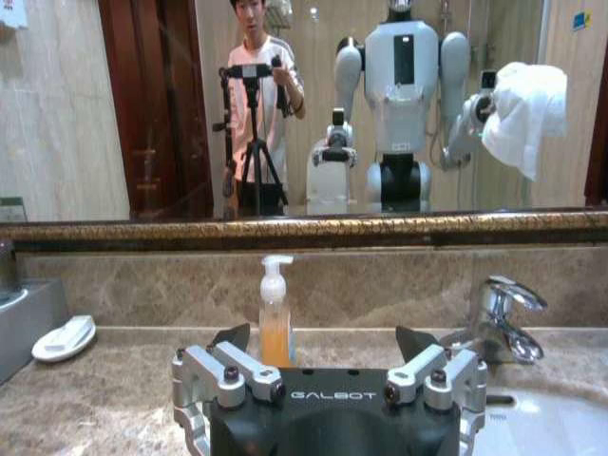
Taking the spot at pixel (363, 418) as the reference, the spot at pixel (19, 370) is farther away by 431 mm.
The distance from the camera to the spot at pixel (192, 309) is 602 mm.
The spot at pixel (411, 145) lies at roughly 1160 mm from the camera.
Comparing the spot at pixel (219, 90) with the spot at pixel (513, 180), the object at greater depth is the spot at pixel (513, 180).
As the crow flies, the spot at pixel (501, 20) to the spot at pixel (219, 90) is 2175 mm.
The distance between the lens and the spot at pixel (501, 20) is 2362 mm.
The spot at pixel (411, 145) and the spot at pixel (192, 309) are 909 mm apart.
